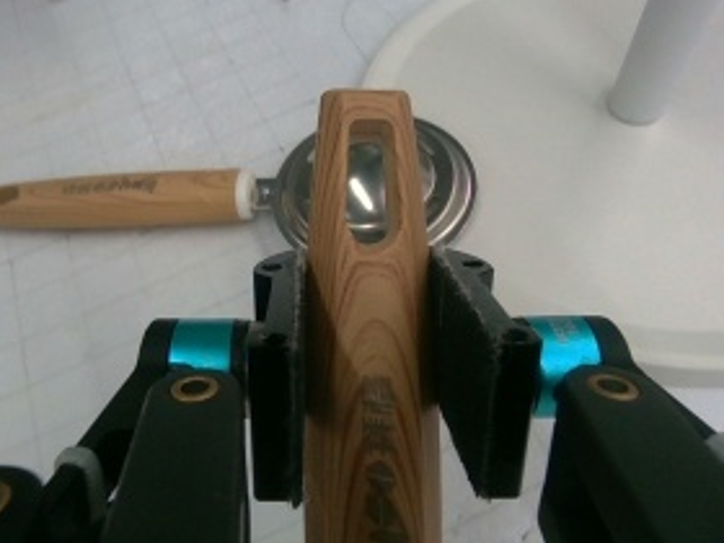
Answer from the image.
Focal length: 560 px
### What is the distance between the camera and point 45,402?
Approx. 7.1 inches.

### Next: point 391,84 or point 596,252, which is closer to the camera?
Point 596,252.

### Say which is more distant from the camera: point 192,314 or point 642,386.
Point 192,314.

